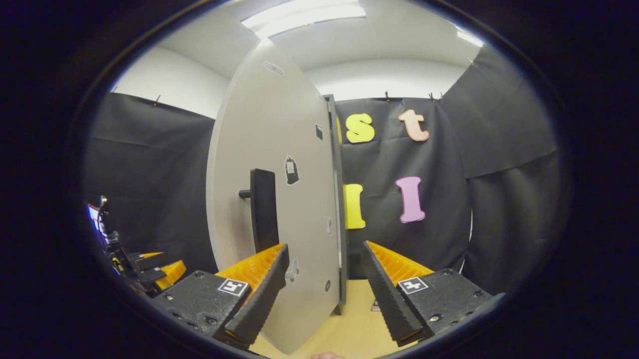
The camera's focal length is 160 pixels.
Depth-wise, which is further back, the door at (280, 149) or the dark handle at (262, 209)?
Comparing the door at (280, 149) with the dark handle at (262, 209), the object at greater depth is the door.
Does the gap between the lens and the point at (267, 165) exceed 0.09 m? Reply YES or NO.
YES
